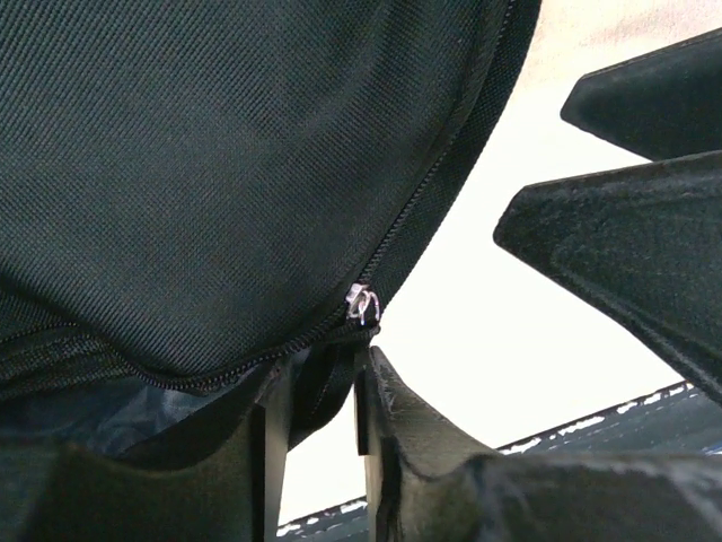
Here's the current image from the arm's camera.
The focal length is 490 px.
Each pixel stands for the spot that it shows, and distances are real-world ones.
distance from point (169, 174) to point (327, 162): 0.039 meters.
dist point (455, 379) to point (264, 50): 0.176 meters.
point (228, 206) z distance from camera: 0.123 meters.
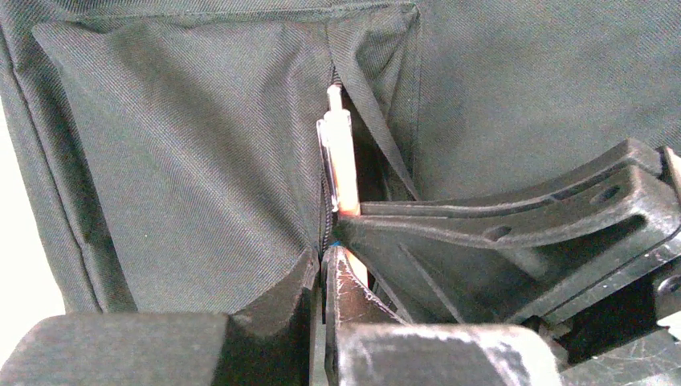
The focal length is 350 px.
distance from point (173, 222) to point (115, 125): 0.060 meters.
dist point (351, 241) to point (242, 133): 0.084 meters.
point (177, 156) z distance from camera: 0.180 meters.
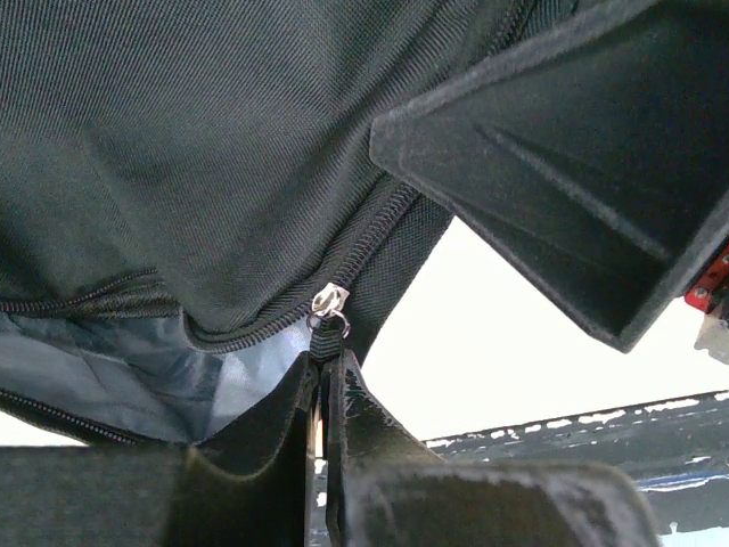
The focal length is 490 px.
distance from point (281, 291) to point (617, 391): 0.207 meters.
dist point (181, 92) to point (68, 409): 0.125 meters.
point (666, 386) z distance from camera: 0.276 meters.
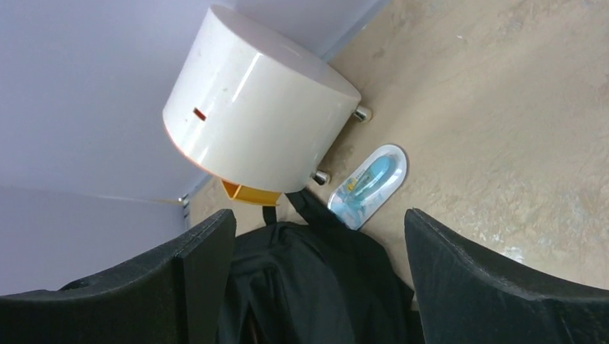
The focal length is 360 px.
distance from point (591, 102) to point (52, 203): 1.077 meters.
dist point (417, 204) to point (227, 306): 0.358 meters.
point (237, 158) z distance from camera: 0.460 meters.
